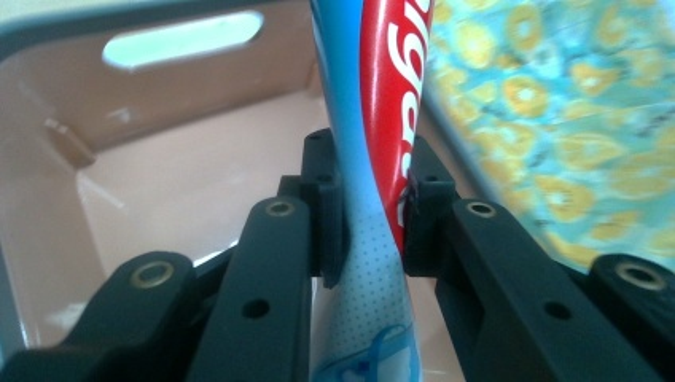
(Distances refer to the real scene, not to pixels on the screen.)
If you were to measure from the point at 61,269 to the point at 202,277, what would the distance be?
13.7 centimetres

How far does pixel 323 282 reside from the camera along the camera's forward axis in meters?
0.090

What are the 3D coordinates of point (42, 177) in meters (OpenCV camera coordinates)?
(-0.147, -0.007, 0.170)

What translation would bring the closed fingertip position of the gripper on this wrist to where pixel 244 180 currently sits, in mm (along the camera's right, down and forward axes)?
(-67, -3, 123)

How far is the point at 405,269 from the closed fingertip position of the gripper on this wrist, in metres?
0.033

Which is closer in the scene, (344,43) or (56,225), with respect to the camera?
(344,43)

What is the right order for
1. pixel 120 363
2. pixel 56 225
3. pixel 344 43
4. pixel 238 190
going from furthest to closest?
pixel 238 190 → pixel 56 225 → pixel 344 43 → pixel 120 363

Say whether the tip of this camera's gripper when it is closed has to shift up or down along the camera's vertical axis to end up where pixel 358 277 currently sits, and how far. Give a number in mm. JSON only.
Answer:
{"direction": "down", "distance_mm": 26}

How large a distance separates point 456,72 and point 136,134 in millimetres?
250

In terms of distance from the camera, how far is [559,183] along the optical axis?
0.287 m

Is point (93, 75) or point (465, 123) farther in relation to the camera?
point (465, 123)

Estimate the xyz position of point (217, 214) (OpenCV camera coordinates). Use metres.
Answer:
(-0.076, 0.014, 0.219)

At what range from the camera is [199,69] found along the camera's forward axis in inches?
8.06

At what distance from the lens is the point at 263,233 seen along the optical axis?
71 mm

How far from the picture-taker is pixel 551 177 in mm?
287

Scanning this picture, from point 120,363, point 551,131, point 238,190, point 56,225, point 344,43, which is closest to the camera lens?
point 120,363

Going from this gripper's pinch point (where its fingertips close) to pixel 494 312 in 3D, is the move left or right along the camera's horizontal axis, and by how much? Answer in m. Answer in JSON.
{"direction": "right", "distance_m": 0.022}

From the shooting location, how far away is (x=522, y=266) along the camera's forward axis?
6.2cm

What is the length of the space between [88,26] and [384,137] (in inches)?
6.22

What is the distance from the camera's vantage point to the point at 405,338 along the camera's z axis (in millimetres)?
87

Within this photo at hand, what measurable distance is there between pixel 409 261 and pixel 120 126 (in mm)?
199

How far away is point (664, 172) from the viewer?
309 mm

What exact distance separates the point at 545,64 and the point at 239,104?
0.296 metres

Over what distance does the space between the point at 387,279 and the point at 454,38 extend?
0.942 ft

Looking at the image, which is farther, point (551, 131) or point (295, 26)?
point (551, 131)

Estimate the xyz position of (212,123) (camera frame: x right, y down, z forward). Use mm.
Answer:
(-86, -47, 238)

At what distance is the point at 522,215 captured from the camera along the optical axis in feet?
0.851
